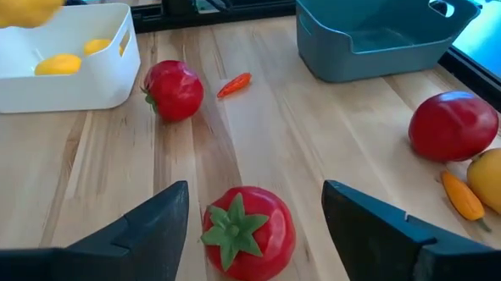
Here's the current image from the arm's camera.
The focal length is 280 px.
left/right + up/down from the gripper axis to the red tomato seen at [247, 231]
A rough figure will do.
To point right at the red tomato seen at [247, 231], I need to shift 3 mm to the left and 57 mm down.

The white tray seen at [52, 85] — how much sideways and how much up or down to line up? A rough figure will do.
The horizontal and vertical correction to target the white tray seen at [52, 85] is 222 mm to the left and 10 mm up.

Distance the end effector must still advance to draw even with the white tray seen at [52, 85]? A rough figure will do.
The axial distance from the jaws to the white tray seen at [52, 85] is 222 mm.

How far does the arm still need to advance before the fingertips are even with the red tomato seen at [247, 231]? A rough figure will do.
The approach-axis offset between the TCP and the red tomato seen at [247, 231] is 49 mm.

